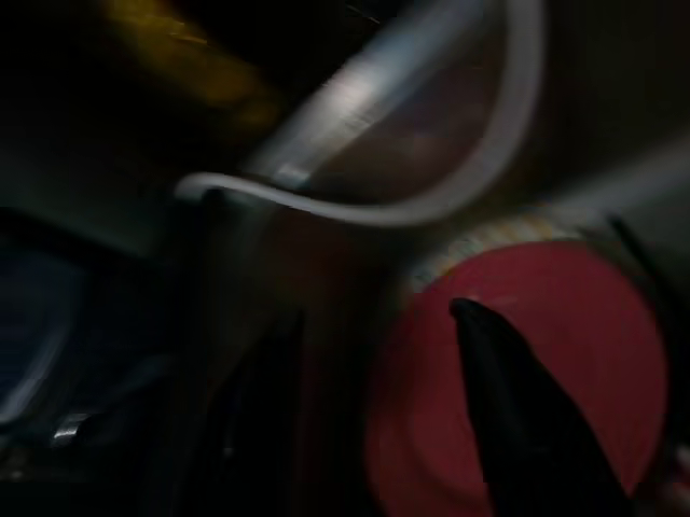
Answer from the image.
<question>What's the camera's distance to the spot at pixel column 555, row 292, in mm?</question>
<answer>Roughly 301 millimeters.</answer>
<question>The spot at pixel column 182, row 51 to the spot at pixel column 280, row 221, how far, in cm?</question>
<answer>Roughly 16.0 centimeters.</answer>
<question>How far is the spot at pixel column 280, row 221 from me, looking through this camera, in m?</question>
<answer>Roughly 0.372 meters.</answer>
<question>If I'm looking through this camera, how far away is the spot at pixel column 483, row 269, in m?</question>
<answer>Roughly 0.345 meters.</answer>
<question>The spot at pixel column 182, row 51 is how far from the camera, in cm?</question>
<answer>Roughly 35.7 centimeters.</answer>
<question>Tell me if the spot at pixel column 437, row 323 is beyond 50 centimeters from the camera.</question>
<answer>Nope.</answer>
